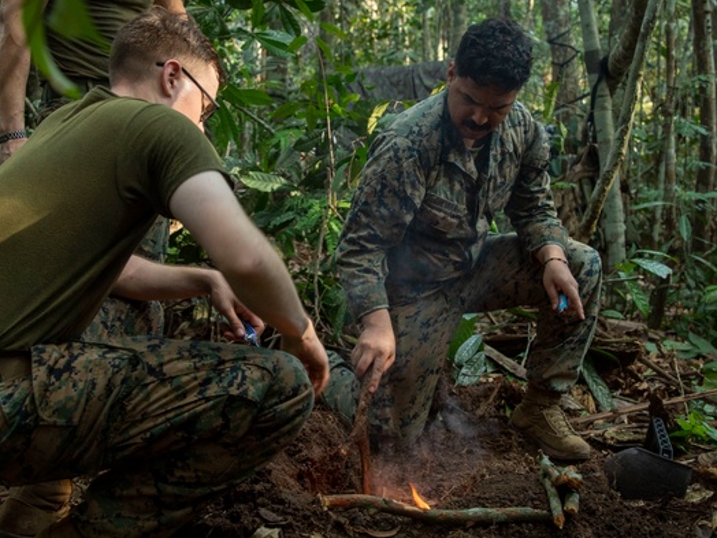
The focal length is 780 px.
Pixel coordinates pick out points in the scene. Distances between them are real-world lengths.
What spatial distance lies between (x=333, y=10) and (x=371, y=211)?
508 cm

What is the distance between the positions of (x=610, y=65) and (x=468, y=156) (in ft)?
4.11

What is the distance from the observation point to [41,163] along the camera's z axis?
6.46 ft

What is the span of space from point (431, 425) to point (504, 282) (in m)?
0.74

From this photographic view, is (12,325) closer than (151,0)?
Yes

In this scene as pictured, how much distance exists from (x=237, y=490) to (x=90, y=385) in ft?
2.94

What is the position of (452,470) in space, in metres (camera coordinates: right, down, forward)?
(0.39, 0.84, 3.34)

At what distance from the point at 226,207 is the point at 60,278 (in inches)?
19.8

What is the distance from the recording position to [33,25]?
27.3 inches

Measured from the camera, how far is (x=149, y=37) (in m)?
2.15

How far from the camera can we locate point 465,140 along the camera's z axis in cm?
327

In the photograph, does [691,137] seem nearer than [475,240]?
No

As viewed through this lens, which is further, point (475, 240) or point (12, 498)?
point (475, 240)

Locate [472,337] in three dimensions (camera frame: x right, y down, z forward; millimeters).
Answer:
(545, 324, 3771)

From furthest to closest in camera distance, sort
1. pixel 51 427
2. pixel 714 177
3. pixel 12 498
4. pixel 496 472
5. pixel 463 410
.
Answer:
1. pixel 714 177
2. pixel 463 410
3. pixel 496 472
4. pixel 12 498
5. pixel 51 427

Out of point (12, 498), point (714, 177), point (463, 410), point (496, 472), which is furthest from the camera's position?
point (714, 177)

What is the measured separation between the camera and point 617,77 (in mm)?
4101

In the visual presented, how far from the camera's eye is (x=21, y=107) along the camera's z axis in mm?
2989

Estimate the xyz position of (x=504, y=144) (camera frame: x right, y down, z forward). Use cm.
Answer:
(63, -54, 338)

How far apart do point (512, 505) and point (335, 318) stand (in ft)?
4.66

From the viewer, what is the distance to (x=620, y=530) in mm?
2601

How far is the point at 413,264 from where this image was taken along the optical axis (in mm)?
3435

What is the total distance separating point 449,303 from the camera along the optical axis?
3426 mm
